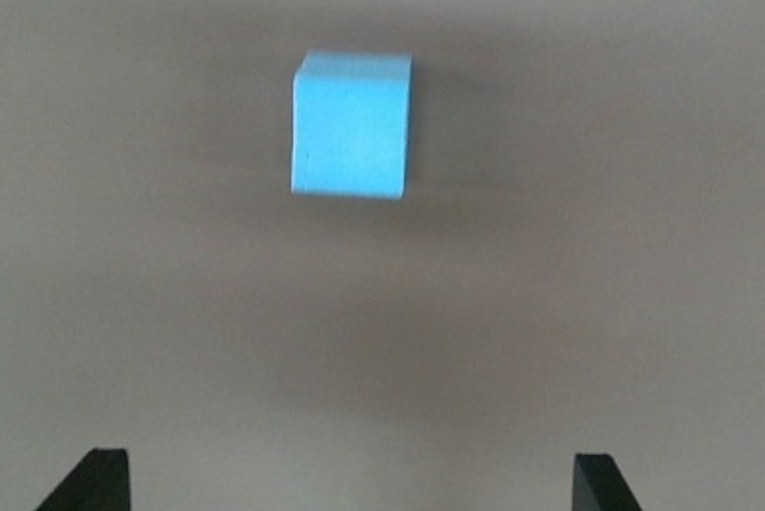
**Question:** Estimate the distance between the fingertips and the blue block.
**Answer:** Roughly 234 mm.

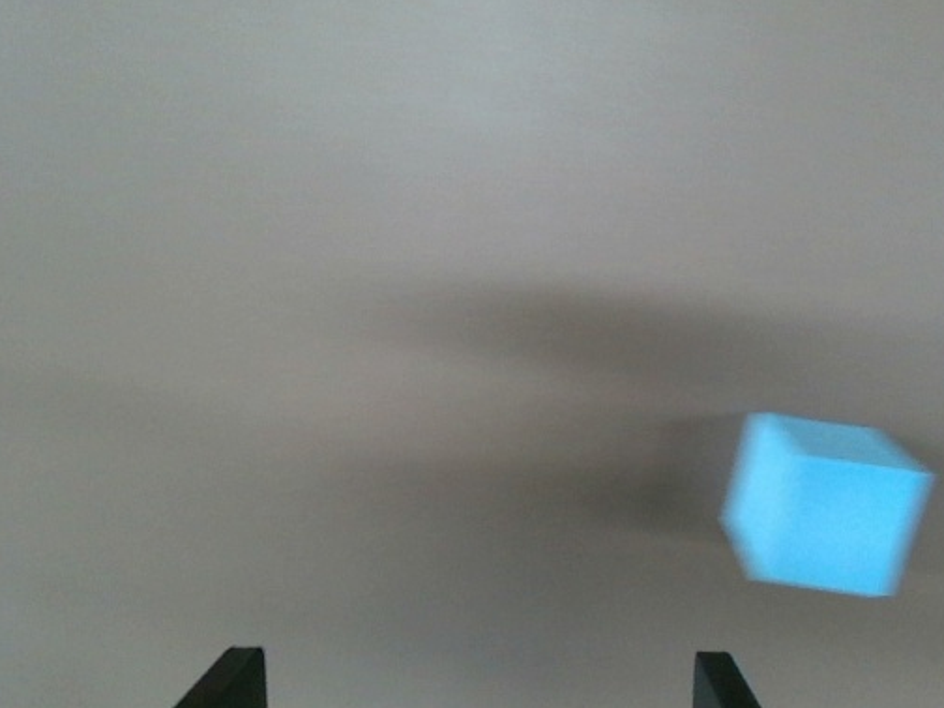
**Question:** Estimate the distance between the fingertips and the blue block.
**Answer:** Roughly 163 mm.

